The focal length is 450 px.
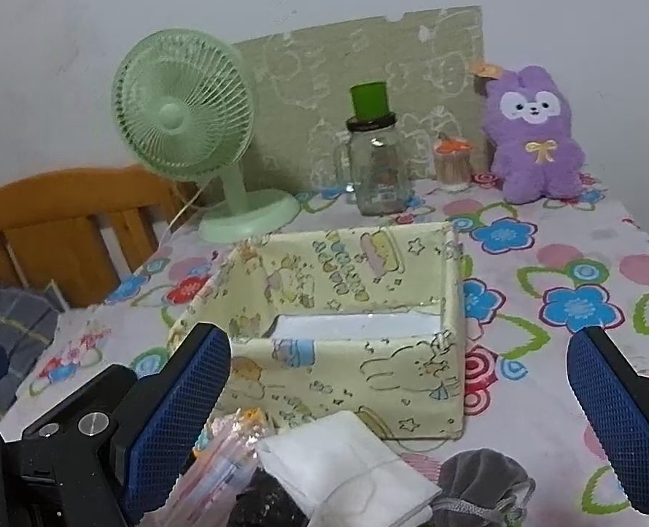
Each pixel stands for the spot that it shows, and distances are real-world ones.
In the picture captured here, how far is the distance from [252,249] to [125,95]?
33.3 cm

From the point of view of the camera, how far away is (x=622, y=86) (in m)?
0.595

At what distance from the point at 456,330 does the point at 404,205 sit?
41.1cm

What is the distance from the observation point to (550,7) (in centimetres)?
56.4

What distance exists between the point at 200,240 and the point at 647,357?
2.084 feet

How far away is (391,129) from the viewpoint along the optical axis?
606 millimetres

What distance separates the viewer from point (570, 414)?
277mm

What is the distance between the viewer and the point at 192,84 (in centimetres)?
52.9

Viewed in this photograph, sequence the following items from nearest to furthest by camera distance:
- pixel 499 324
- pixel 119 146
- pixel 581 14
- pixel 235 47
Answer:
pixel 499 324 < pixel 581 14 < pixel 235 47 < pixel 119 146

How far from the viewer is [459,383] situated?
26.5 cm

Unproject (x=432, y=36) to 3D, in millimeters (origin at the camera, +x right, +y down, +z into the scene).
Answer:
(165, -362, 637)

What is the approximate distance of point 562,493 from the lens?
22.7 centimetres

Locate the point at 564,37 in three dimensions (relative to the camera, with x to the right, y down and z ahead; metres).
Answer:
(0.381, -0.362, 0.583)

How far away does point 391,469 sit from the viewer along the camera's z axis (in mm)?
232

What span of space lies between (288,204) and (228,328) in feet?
1.278

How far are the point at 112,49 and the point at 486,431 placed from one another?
89.3cm

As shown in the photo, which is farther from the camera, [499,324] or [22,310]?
[22,310]

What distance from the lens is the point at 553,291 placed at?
15.83 inches

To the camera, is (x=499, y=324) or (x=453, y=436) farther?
(x=499, y=324)

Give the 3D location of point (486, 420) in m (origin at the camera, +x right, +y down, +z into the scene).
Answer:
(0.113, 0.118, 0.299)

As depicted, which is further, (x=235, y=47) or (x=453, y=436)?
(x=235, y=47)

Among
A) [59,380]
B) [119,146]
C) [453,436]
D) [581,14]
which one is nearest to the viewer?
[453,436]

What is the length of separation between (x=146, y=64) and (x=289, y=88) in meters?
0.277
